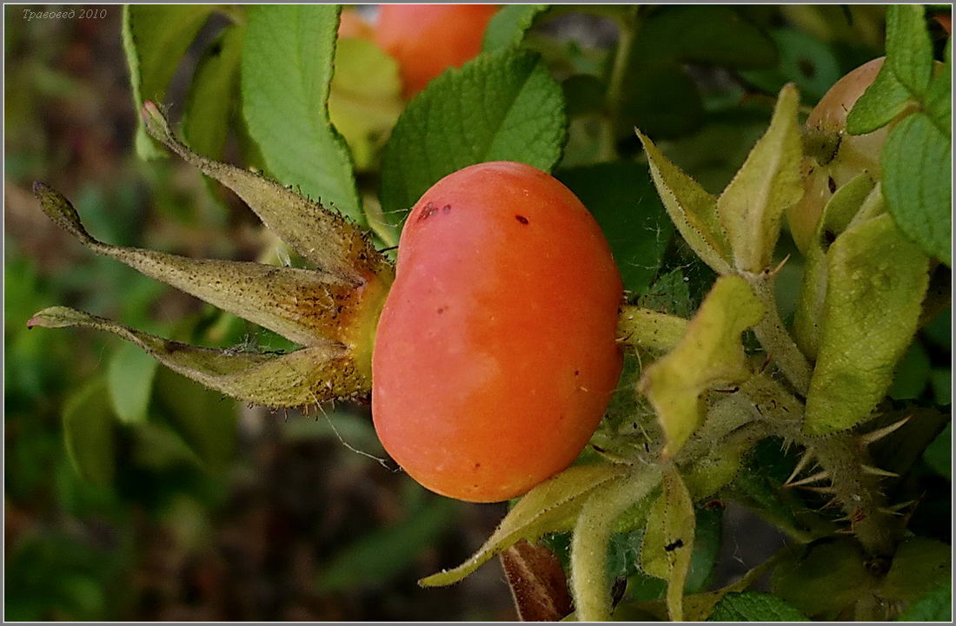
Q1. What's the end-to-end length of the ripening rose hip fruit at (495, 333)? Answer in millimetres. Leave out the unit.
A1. 26

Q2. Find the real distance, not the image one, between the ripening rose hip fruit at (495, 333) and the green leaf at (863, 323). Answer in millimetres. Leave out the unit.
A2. 27

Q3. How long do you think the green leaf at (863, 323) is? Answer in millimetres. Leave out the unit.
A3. 16

